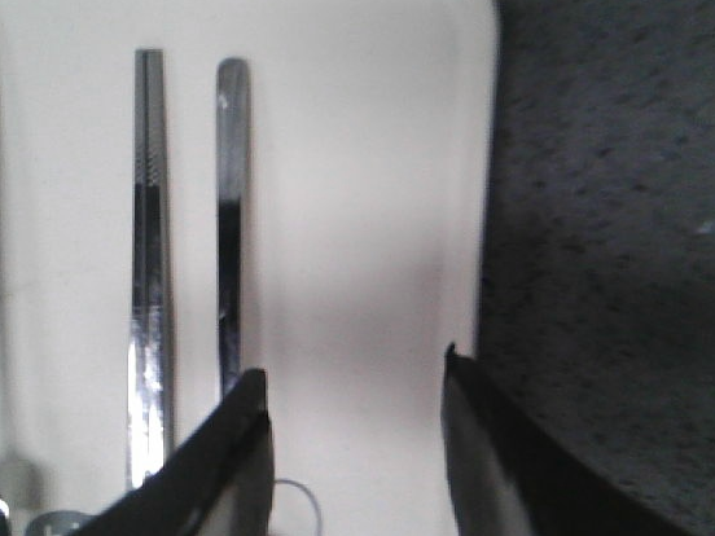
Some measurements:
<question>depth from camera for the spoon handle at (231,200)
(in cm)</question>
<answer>18.6 cm</answer>
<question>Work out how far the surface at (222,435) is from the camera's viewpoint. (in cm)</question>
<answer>9.0 cm</answer>
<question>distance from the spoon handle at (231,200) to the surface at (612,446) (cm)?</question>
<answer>12.9 cm</answer>
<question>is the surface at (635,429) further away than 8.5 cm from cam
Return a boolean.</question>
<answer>true</answer>
